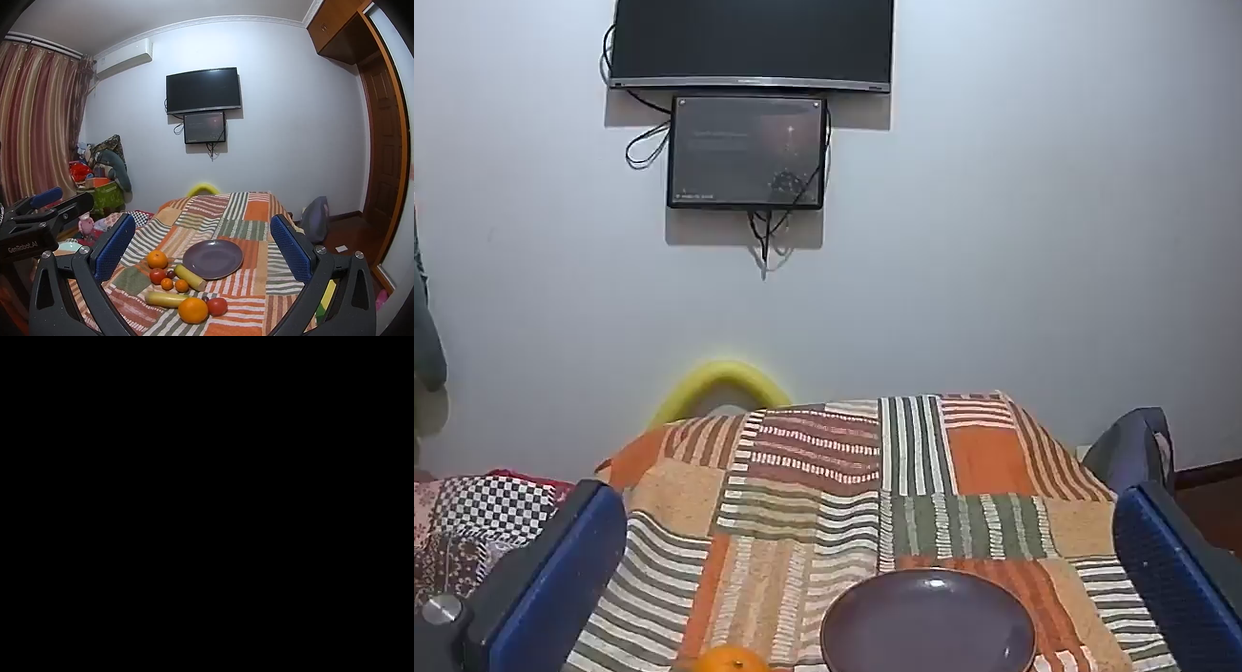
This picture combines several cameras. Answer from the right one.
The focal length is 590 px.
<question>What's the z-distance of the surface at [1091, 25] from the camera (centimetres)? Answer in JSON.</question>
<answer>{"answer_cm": 147.2}</answer>
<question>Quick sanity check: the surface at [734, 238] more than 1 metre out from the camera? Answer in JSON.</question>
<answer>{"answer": true}</answer>
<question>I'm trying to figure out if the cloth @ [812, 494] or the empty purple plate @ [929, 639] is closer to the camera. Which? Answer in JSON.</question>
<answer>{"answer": "empty purple plate"}</answer>
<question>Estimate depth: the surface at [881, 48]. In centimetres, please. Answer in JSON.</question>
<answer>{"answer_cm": 136.9}</answer>
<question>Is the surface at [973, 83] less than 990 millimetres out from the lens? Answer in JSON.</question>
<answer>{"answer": false}</answer>
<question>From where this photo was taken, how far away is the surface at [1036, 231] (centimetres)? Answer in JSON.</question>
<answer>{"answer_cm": 158.8}</answer>
